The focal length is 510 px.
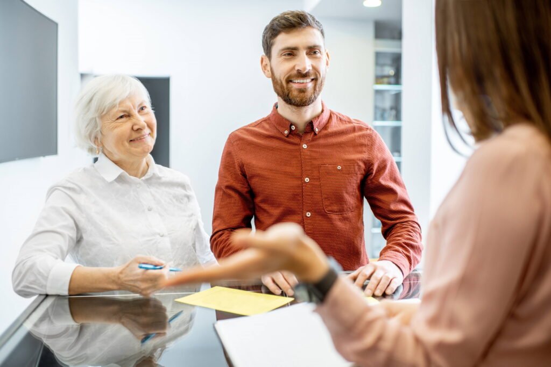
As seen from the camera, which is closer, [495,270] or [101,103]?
[495,270]

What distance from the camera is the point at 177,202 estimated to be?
6.21 feet

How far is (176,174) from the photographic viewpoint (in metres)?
1.97

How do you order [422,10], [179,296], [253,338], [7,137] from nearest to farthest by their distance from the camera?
[253,338]
[179,296]
[7,137]
[422,10]

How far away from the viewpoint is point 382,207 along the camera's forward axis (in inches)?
73.4

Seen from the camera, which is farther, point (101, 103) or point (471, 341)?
point (101, 103)

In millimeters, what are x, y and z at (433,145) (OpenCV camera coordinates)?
(1102, -266, 3539)

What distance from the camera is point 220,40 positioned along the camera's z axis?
5449 millimetres

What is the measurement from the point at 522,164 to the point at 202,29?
5.25m

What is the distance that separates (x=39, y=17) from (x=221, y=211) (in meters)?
2.30

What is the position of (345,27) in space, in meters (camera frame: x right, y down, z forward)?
(0.75, -1.68, 5.45)

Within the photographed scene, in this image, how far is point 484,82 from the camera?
1.94 feet

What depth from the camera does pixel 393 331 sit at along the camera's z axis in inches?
23.2

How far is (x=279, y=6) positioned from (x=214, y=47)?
2.80 ft

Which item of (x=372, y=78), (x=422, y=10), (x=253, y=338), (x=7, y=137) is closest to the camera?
(x=253, y=338)

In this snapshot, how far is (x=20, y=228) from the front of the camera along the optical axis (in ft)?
10.00

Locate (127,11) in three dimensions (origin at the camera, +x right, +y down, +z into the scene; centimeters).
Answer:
(-153, -178, 526)

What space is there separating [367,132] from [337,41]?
12.1ft

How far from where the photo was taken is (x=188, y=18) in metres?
5.38

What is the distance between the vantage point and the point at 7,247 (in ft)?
9.21

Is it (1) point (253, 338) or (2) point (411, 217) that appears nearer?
(1) point (253, 338)

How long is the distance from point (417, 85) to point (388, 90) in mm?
2262

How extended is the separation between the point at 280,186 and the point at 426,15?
7.79 feet
